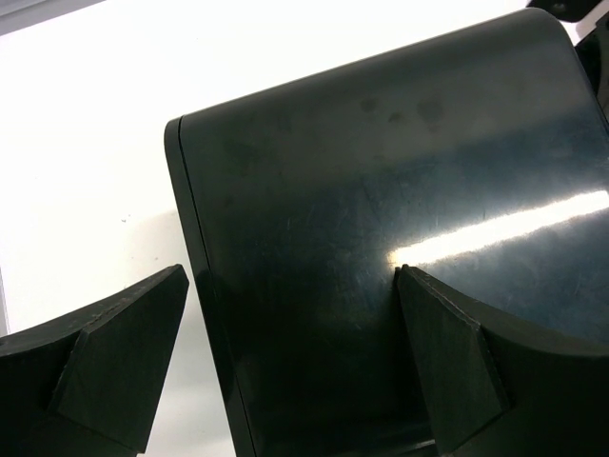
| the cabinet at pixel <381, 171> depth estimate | 16 centimetres |
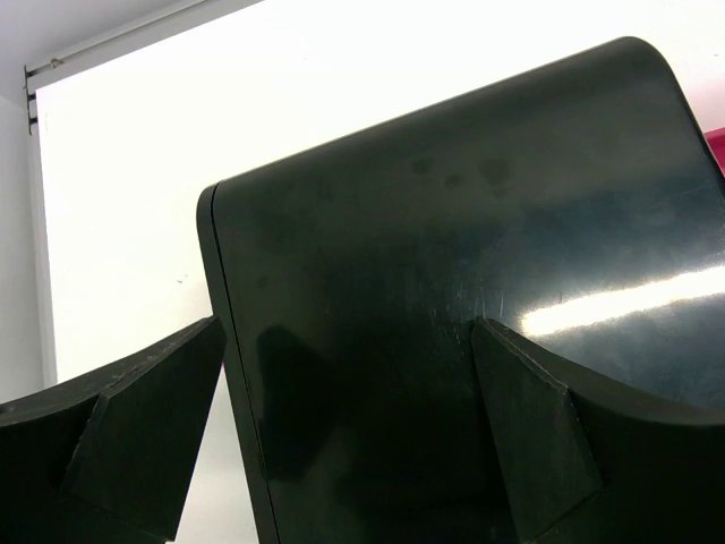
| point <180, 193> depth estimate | 40 centimetres |
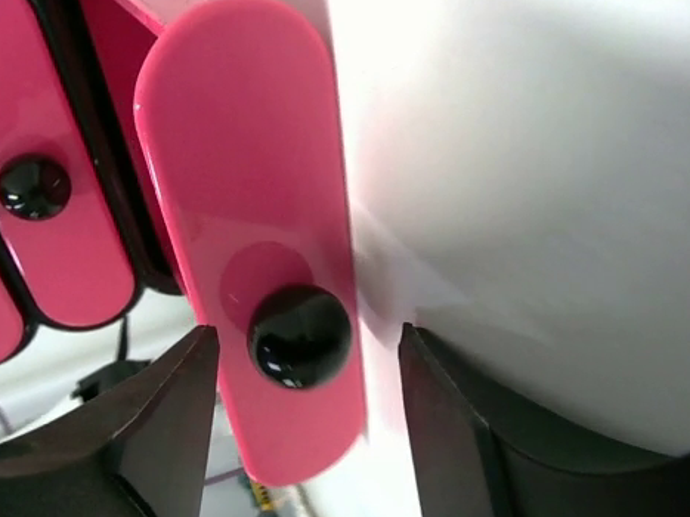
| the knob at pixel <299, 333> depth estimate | 15 centimetres |
